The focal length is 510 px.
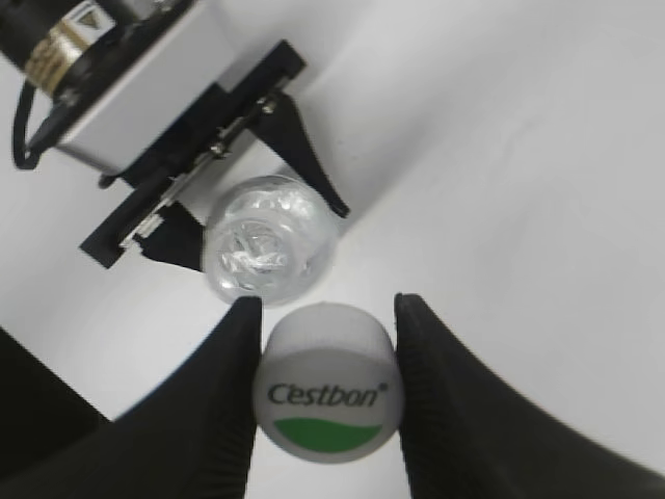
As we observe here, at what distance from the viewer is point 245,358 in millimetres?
96

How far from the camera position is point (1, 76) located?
0.33 metres

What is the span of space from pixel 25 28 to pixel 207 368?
0.20 meters

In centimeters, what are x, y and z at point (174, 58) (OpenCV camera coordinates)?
(-5.5, -5.9, 17.6)

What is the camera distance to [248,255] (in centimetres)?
21.0

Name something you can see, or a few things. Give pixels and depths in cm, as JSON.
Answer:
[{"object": "cap", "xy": [328, 382], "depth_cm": 10.0}]

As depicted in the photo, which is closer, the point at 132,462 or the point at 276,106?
the point at 132,462

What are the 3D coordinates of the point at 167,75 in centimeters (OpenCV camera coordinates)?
(-5.8, -5.3, 17.7)

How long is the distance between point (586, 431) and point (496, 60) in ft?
0.81

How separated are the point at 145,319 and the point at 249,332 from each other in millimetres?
272

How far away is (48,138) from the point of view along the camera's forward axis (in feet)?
0.57

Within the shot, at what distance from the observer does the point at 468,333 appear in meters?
0.34

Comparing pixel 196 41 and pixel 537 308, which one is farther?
pixel 537 308

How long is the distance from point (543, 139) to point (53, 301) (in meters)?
0.34

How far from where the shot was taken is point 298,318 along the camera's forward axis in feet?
0.36

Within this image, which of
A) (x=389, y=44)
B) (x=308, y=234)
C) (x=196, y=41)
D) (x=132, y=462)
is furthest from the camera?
(x=389, y=44)

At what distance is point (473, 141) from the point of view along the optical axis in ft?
1.04

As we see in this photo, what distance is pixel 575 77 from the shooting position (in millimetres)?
307
